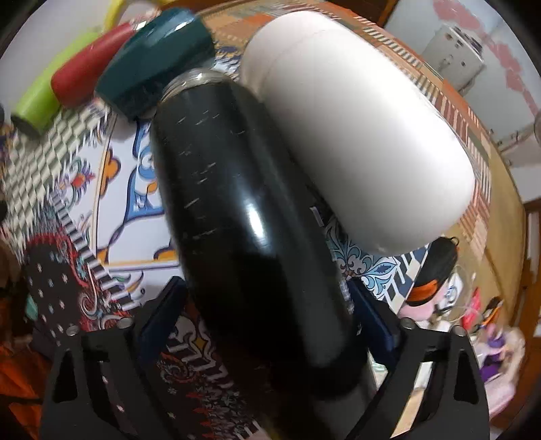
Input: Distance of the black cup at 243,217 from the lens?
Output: About 2.5 in.
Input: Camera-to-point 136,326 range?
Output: About 2.5 in.
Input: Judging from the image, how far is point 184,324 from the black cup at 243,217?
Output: About 3.5 in.
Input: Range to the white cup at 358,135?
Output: About 2.7 in.
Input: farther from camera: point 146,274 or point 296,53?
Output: Point 146,274.
